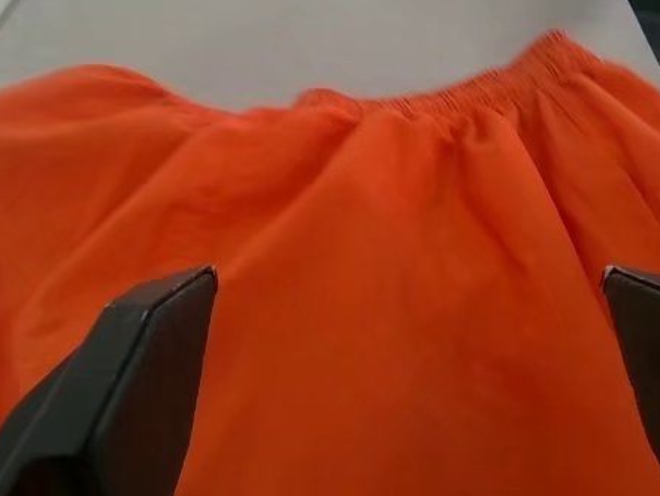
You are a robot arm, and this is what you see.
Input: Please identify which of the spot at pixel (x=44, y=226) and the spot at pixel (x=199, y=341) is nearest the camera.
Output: Pretty sure it's the spot at pixel (x=199, y=341).
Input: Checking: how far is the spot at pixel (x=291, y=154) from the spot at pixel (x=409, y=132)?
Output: About 0.051 m.
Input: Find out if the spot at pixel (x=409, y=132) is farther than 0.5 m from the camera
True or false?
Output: false
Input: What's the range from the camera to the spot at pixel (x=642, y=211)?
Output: I'd estimate 0.199 m.
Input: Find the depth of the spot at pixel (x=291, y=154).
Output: The camera is 0.237 m from the spot at pixel (x=291, y=154).
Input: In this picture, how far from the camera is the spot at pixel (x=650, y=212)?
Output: It's roughly 0.198 m from the lens.
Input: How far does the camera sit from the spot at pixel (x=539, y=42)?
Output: Estimated at 0.275 m.
